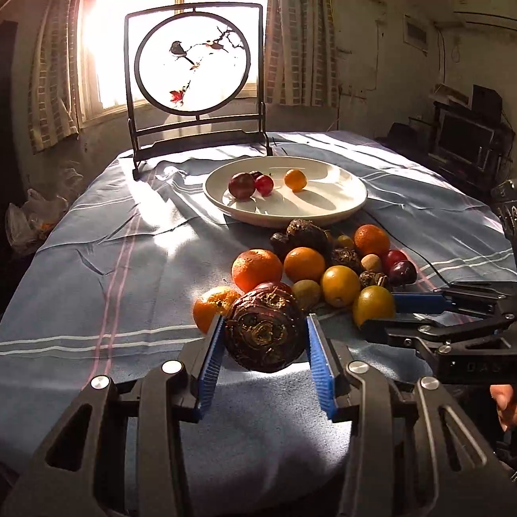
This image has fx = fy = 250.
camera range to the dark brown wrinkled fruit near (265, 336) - 11 centimetres.
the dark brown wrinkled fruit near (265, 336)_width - 4 centimetres.
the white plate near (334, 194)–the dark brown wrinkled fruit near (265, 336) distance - 34 centimetres.
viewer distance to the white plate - 39 centimetres.
